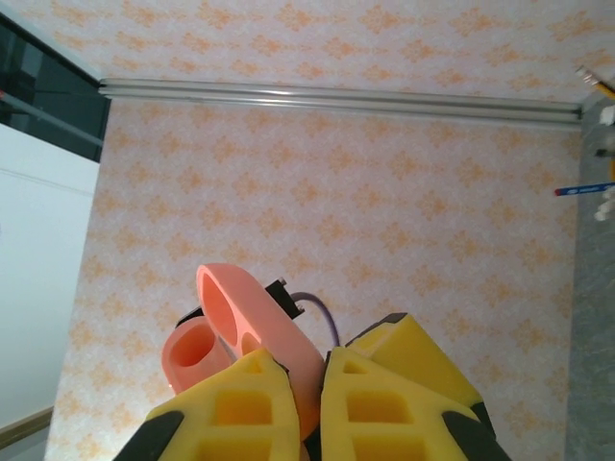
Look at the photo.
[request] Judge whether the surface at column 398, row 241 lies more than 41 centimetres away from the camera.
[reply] Yes
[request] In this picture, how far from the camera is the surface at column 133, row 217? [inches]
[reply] 31.5 inches
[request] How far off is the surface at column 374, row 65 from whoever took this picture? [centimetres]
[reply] 63.9 centimetres
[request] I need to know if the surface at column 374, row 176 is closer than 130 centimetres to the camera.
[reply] Yes
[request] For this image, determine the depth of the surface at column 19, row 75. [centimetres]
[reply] 235.0 centimetres
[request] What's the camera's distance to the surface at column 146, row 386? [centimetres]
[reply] 75.0 centimetres
